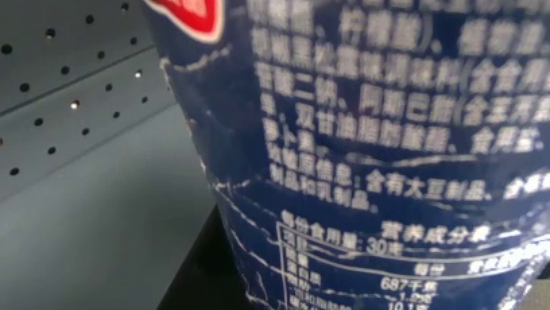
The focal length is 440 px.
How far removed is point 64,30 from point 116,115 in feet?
0.216

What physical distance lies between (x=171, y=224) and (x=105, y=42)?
0.359 ft

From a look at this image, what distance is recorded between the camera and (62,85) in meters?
0.254

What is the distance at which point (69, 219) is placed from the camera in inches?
10.03

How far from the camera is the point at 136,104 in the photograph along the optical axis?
298 mm

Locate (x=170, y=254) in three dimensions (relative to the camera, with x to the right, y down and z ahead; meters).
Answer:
(-0.057, 0.055, 0.249)

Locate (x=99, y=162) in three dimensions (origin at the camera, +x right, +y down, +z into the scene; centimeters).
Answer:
(-10.7, 0.5, 28.4)

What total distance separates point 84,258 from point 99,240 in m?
0.012

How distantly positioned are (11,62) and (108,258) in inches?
4.23

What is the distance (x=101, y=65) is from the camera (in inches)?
10.47

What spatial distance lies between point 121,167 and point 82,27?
3.32 inches

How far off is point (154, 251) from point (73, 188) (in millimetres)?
64

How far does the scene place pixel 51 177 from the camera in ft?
0.891

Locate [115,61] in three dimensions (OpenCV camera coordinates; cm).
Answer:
(-9.3, -5.5, 27.1)

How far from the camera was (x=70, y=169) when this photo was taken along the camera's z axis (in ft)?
0.909

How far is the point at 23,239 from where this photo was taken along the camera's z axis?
0.243 metres

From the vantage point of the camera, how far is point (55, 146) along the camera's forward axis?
26.7 centimetres

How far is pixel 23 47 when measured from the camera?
228mm
